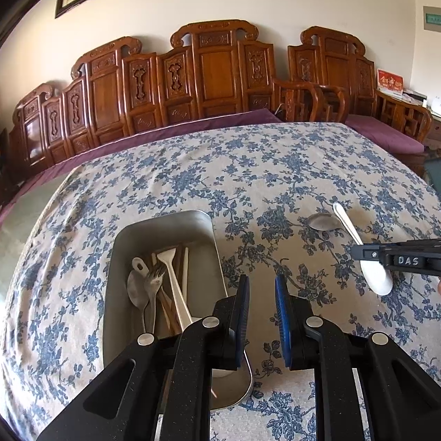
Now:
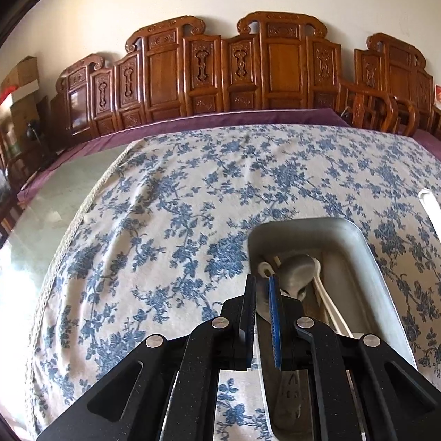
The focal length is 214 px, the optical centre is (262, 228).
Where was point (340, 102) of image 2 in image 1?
[275, 100]
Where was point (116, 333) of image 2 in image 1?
[48, 327]
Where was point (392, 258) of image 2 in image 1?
[273, 243]
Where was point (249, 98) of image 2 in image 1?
[185, 110]
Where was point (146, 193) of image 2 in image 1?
[75, 214]
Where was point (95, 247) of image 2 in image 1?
[39, 263]
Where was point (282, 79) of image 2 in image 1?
[216, 86]
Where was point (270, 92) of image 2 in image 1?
[204, 101]
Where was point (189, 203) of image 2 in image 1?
[102, 218]
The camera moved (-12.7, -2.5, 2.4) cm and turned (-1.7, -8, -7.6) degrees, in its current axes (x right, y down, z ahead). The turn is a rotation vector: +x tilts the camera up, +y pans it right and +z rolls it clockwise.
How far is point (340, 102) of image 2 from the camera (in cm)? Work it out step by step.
Same point in image 1: (275, 100)
Lens distortion: too large to triangulate
Depth by eye: about 103.7 cm
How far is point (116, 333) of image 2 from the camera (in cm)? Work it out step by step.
Same point in image 1: (48, 327)
Lens distortion: too large to triangulate
Depth by eye: about 17.7 cm
